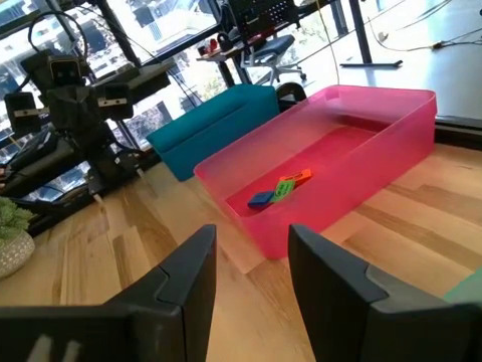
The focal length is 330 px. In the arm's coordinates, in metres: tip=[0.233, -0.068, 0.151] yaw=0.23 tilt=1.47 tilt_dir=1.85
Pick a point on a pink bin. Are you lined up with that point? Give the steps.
Pink bin: at (353, 135)
Where the gripper would land if lowered vertically: below the image
Offset right in the image ≈ 0.127 m
Offset up in the image ≈ 0.374 m
Image right, in the arm's axes = (cos(yaw), sin(yaw)) = (cos(0.23), sin(0.23)) = (0.974, 0.228)
Image up, in the arm's axes = (-sin(yaw), cos(yaw)) = (-0.228, 0.974)
Move = offset right × image right + offset up × image up = 0.127 × (0.974, 0.228) + 0.374 × (-0.228, 0.974) = (0.038, 0.393) m
Goal = tip + move = (0.233, -0.068) + (0.038, 0.393) = (0.271, 0.325) m
Length of the move = √(0.038² + 0.393²) = 0.395 m
Lined up (within 0.02 m)? 0.395 ≥ 0.02, so no
